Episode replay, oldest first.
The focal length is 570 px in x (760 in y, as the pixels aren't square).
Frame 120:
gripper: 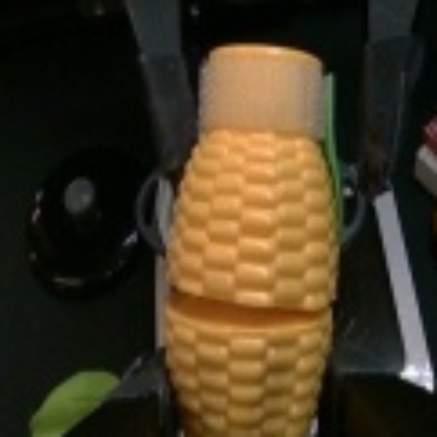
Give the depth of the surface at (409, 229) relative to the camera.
The z-distance from the camera to the surface at (409, 229) is 462 mm.
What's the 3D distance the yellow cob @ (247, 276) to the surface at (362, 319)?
Measured point to point, the yellow cob @ (247, 276) and the surface at (362, 319) are 316 mm apart.
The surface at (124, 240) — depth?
The depth of the surface at (124, 240) is 480 mm.
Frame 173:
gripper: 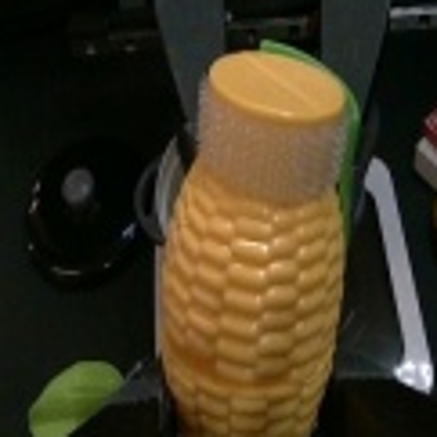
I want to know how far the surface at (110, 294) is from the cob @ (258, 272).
The straight-line distance between the surface at (110, 294) and the cob @ (258, 272) is 386 mm.
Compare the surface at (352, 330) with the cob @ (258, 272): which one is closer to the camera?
When the surface at (352, 330) and the cob @ (258, 272) are compared by distance to the camera, the closer is the cob @ (258, 272).
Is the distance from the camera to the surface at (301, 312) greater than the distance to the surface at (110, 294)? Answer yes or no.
no
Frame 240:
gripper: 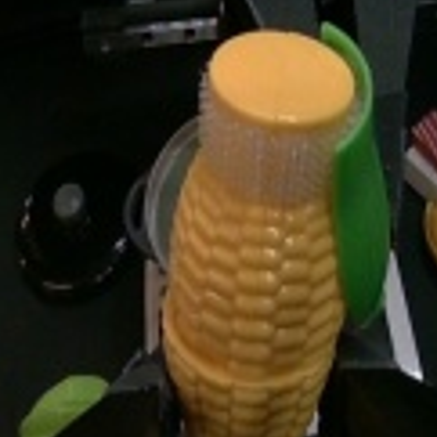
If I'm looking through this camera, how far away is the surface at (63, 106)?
The surface at (63, 106) has a depth from the camera of 580 mm.
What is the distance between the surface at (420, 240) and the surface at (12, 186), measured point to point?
Measured point to point, the surface at (420, 240) and the surface at (12, 186) are 367 mm apart.
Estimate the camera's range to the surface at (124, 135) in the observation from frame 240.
The distance from the camera to the surface at (124, 135) in the observation from frame 240 comes out to 549 mm.
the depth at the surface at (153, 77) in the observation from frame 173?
The range from the camera to the surface at (153, 77) in the observation from frame 173 is 583 mm.
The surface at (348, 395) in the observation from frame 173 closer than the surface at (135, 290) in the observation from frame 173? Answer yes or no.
yes
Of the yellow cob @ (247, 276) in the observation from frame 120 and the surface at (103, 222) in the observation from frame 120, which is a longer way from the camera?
Of the pair the yellow cob @ (247, 276) in the observation from frame 120 and the surface at (103, 222) in the observation from frame 120, the one farther out is the surface at (103, 222) in the observation from frame 120.
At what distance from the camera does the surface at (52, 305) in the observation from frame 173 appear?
The surface at (52, 305) in the observation from frame 173 has a depth from the camera of 473 mm.
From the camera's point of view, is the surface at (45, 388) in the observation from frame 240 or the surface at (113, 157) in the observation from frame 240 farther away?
Between the surface at (45, 388) in the observation from frame 240 and the surface at (113, 157) in the observation from frame 240, the one that lies farther from the camera is the surface at (113, 157) in the observation from frame 240.
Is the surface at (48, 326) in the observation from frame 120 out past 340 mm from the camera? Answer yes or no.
yes
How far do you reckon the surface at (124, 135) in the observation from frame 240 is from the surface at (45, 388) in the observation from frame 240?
A string stretched from the surface at (124, 135) in the observation from frame 240 to the surface at (45, 388) in the observation from frame 240 would measure 200 mm.
